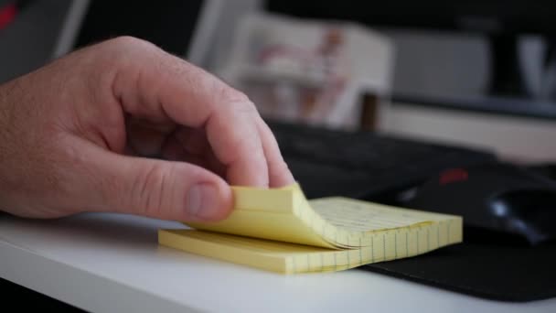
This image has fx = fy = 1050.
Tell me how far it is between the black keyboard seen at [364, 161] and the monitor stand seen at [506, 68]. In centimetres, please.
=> 51.9 centimetres
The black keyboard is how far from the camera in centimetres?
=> 73.0 centimetres
